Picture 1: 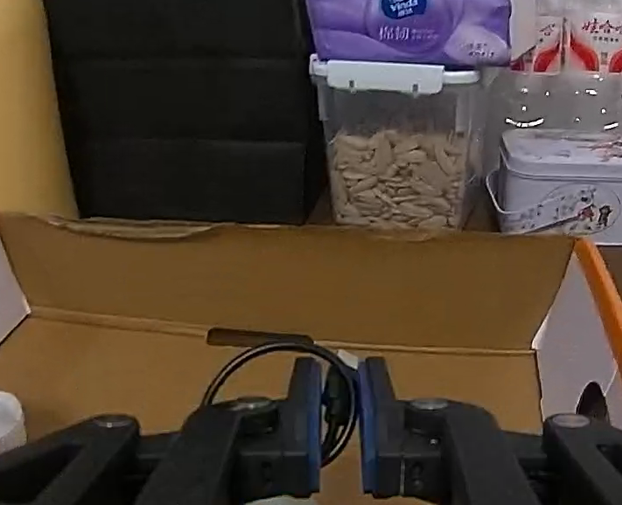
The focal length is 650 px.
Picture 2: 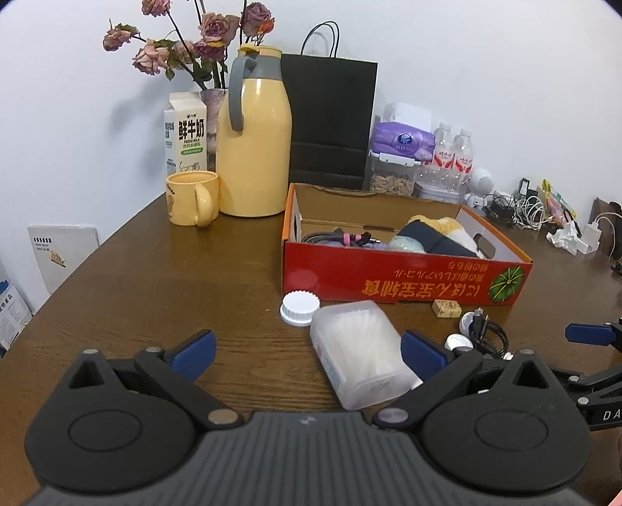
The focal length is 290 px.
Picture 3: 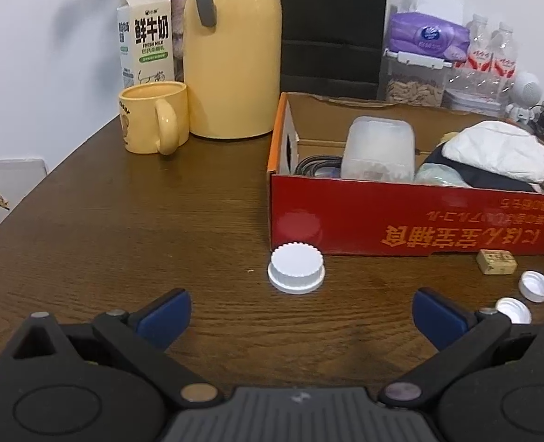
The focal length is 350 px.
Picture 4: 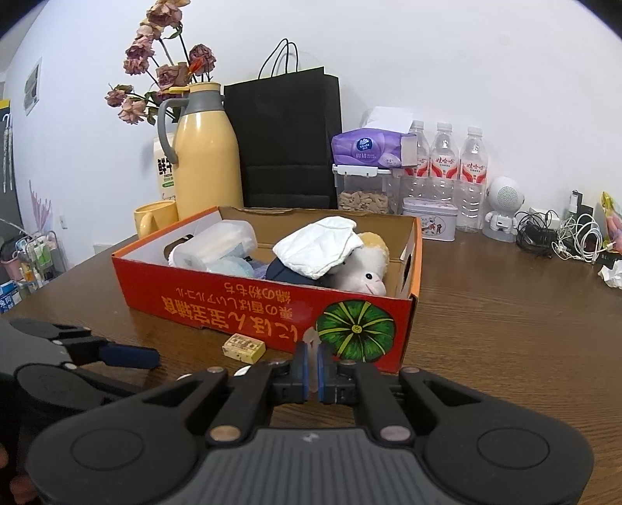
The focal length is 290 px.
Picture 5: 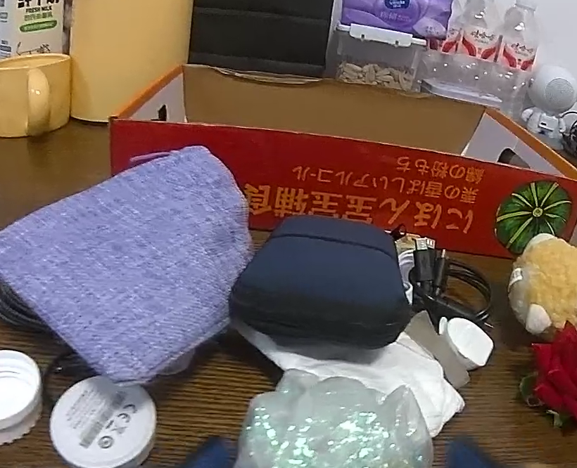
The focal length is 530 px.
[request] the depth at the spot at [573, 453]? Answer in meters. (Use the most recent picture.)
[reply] 0.194 meters
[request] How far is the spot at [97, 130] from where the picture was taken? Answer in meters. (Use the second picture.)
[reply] 0.626 meters
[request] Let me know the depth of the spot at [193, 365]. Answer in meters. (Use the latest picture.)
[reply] 0.227 meters
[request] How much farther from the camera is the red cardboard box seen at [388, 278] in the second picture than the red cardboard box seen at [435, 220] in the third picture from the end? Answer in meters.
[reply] 0.059 meters
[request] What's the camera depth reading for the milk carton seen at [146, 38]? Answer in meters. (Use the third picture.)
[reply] 0.464 meters
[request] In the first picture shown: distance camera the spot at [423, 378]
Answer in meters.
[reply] 0.315 meters
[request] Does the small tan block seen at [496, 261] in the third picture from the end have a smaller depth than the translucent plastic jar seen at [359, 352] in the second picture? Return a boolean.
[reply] False
